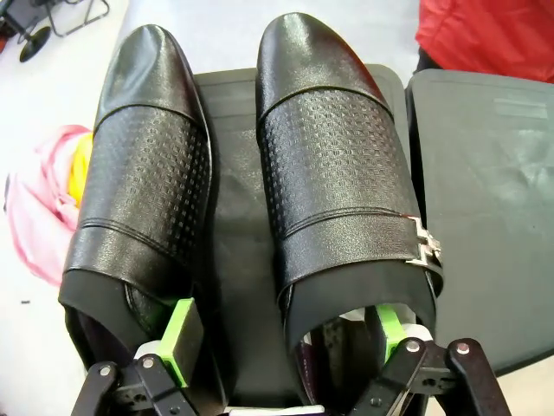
the stand located at (235, 217) range from camera (cm) = 21.0
the spot at (151, 171) distance from lens (cm) = 15.0
closest between the spot at (488, 69) and the spot at (35, 105) = spot at (488, 69)
depth margin the spot at (117, 135) over the spot at (392, 287) (cm) = 4.3
lens-to-spot at (292, 89) distance (cm) = 15.4
